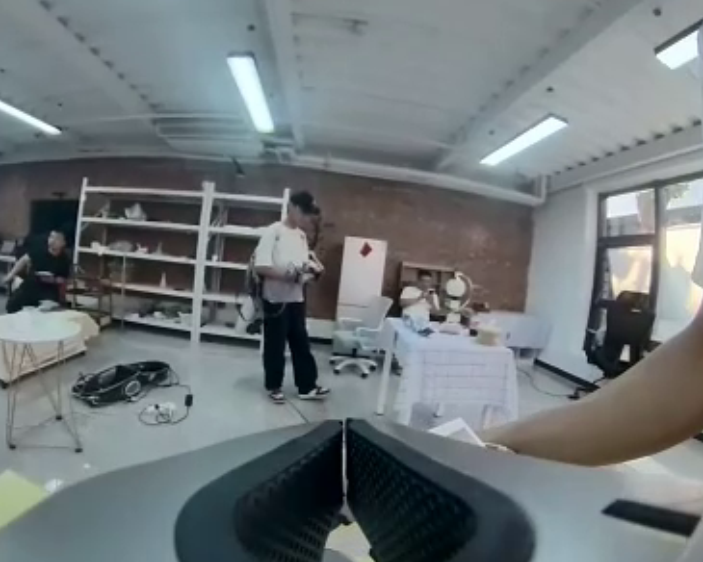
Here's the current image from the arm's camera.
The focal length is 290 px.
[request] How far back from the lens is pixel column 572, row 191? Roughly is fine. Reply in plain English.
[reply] The camera is separated from pixel column 572, row 191 by 3.6 m.
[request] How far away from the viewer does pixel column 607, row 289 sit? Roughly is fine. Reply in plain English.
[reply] Seen from the camera, pixel column 607, row 289 lies at a depth of 3.1 m.
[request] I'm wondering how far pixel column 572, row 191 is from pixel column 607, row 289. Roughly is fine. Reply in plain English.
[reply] The straight-line distance between pixel column 607, row 289 and pixel column 572, row 191 is 1.5 m.
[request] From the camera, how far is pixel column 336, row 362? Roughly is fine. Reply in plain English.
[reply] Looking through the camera, pixel column 336, row 362 is about 3.3 m away.
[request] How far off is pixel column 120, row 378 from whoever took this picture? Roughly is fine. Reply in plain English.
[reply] The distance between the lens and pixel column 120, row 378 is 1.9 m.
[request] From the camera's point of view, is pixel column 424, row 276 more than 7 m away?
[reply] No.
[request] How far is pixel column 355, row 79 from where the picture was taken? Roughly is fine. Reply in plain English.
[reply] Relative to the camera, pixel column 355, row 79 sits at a depth of 2.5 m.
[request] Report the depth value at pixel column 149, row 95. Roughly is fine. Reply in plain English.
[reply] The scene depth at pixel column 149, row 95 is 2.7 m.
